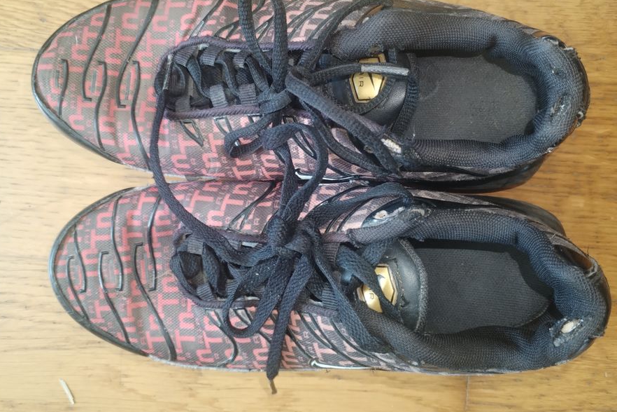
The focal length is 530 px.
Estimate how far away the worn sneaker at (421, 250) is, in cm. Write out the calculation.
Edge pixels: (48, 271), (608, 282)
Real span across the line of sight ≈ 28.2 cm
Span in pixels = √((608 - 48)² + (282 - 271)²) = 560 px
Depth = focal length · real span / span in pixels = 530 · 28.2 / 560 = 26.7 cm
